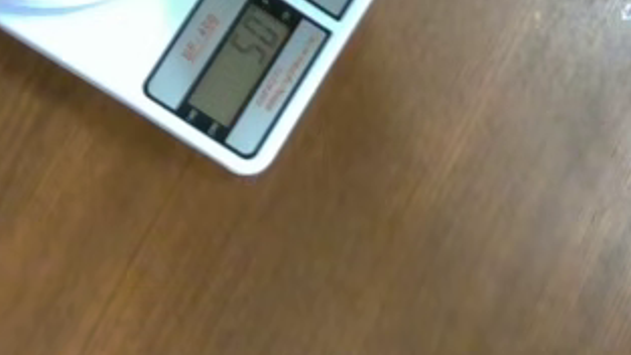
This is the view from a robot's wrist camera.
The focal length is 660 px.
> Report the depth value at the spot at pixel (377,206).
about 29.6 centimeters
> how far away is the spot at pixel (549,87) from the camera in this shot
about 31.4 centimeters
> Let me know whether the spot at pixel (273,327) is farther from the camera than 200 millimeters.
yes
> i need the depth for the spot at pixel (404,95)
about 30.5 centimeters
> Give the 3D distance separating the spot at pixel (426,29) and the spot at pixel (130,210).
about 15.9 centimeters
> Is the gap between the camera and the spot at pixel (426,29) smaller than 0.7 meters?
yes
